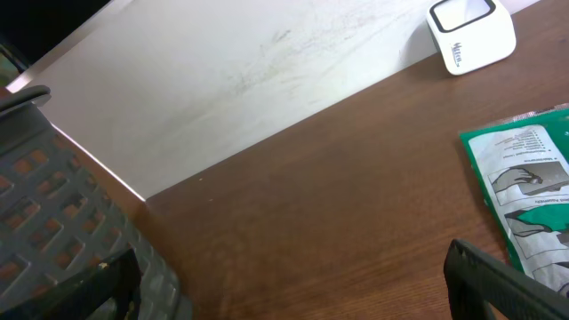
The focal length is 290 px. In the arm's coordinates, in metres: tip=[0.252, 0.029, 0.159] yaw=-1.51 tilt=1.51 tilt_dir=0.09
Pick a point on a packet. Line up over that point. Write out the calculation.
Packet: at (516, 149)
Where the gripper would land: below the image
Offset right in the image ≈ 0.164 m
Offset up in the image ≈ 0.168 m
Image right, in the arm's axes = (cos(yaw), sin(yaw)) = (cos(-1.51), sin(-1.51)) = (0.061, -0.998)
Image up, in the arm's axes = (-sin(yaw), cos(yaw)) = (0.998, 0.061)
Move = offset right × image right + offset up × image up = 0.164 × (0.061, -0.998) + 0.168 × (0.998, 0.061) = (0.178, -0.153) m
Goal = tip + move = (0.252, 0.029) + (0.178, -0.153) = (0.430, -0.124) m
Distance to move = √(0.178² + (-0.153)²) = 0.235 m
Lined up before the move (within 0.02 m)? 0.235 ≥ 0.02, so no
